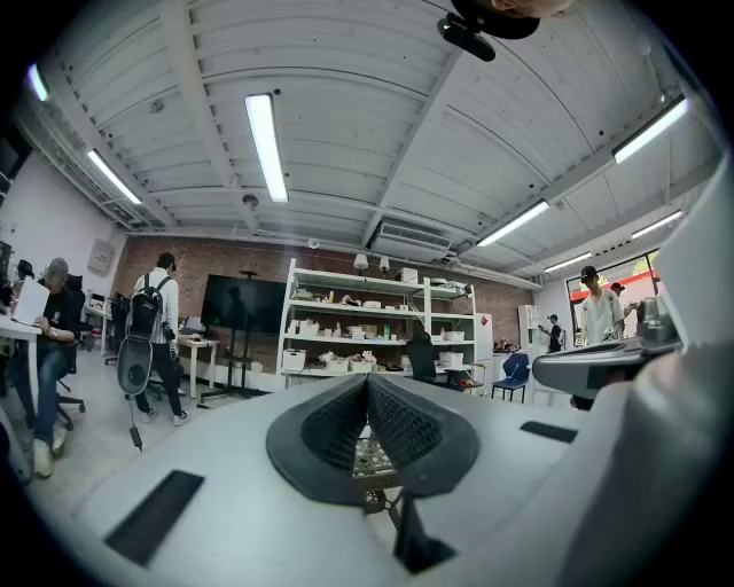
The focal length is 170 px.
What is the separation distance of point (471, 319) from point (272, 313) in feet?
10.527

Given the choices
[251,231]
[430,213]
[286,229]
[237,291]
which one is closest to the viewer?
[237,291]

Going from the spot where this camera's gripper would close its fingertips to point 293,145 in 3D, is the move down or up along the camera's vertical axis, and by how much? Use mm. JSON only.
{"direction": "up", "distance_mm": 1590}

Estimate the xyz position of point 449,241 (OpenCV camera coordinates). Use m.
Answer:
(1.410, -0.829, 2.677)

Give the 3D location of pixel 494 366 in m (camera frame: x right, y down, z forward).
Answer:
(2.509, 1.469, 2.721)

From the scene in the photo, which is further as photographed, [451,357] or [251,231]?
[251,231]

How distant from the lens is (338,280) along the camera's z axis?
2.425 metres

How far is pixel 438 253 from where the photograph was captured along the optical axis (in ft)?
9.770

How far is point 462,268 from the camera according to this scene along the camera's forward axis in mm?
3365

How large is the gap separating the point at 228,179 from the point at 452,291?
3637mm

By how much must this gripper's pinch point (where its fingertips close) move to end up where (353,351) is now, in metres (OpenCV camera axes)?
(-0.185, 0.913, 2.533)

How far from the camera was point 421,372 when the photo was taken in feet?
6.517

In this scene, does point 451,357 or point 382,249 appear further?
point 382,249

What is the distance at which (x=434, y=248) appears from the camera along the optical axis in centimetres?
281.6

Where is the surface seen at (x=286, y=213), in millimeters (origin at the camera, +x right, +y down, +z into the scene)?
(-1322, -1290, 2614)

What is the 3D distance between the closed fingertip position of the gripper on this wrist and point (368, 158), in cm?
211.9

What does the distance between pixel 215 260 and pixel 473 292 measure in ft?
15.136

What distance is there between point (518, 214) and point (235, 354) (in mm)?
4485

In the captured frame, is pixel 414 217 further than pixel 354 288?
No

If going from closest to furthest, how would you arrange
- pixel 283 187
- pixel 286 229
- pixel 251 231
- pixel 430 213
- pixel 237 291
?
pixel 283 187
pixel 237 291
pixel 430 213
pixel 251 231
pixel 286 229

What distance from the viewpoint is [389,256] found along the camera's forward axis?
321.1 centimetres

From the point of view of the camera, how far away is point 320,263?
296.1 cm

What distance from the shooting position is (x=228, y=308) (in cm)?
200.4

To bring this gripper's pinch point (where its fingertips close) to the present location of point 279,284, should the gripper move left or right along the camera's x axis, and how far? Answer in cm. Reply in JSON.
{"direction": "left", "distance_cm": 119.6}

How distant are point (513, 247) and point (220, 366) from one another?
580.9 centimetres

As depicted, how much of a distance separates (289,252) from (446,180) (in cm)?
264.8

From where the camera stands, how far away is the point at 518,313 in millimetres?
3929
